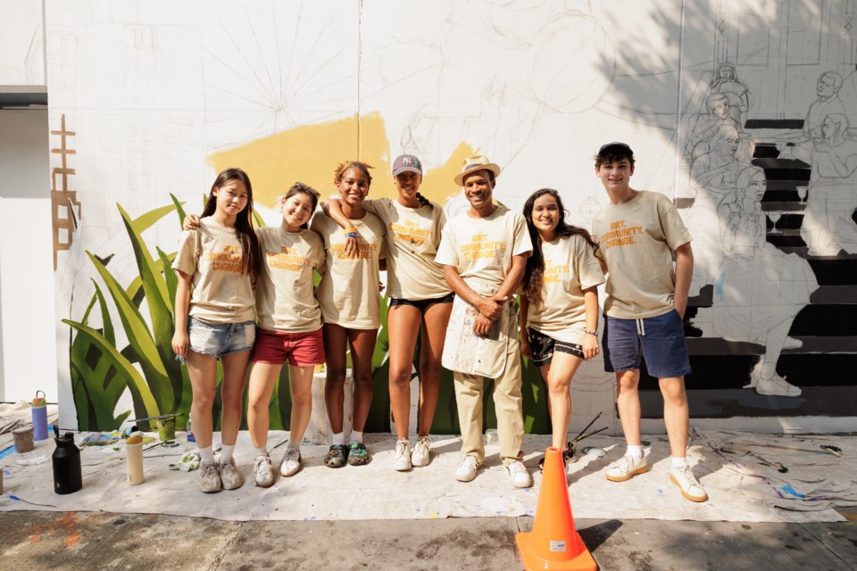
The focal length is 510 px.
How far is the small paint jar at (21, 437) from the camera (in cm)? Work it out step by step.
Edge pixels: (23, 426), (23, 453)
Physical span ≈ 19.3 cm
Apparent span = 453 − 426 = 27 px
Distance = focal length × physical span / apparent span = 510 × 19.3 / 27 = 364.6 cm
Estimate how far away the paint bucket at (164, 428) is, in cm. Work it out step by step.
Edge pixels: (163, 415), (163, 442)
Physical span ≈ 20.3 cm
Apparent span = 442 − 415 = 27 px
Distance = focal length × physical span / apparent span = 510 × 20.3 / 27 = 383.4 cm
